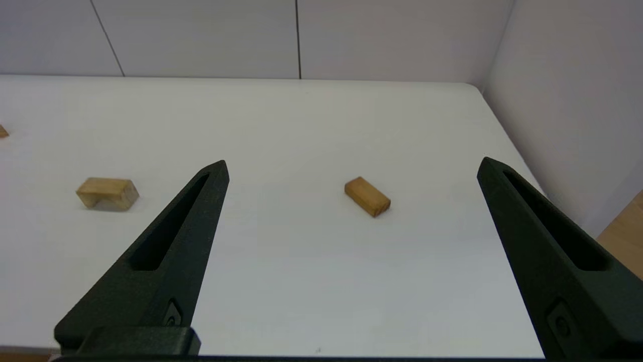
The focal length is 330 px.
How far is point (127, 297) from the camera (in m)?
0.069
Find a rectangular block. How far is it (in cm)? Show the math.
Location: (367, 197)
Edges: (349, 181), (385, 211)
Size in the image = √((385 − 349)² + (211 − 181)²) = 47 px
Real size ≈ 6.2 cm
Depth = focal length × real size / size in the image = 330 × 6.2 / 47 = 43.5 cm
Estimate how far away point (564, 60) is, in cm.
43.7
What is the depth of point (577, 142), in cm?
40.8
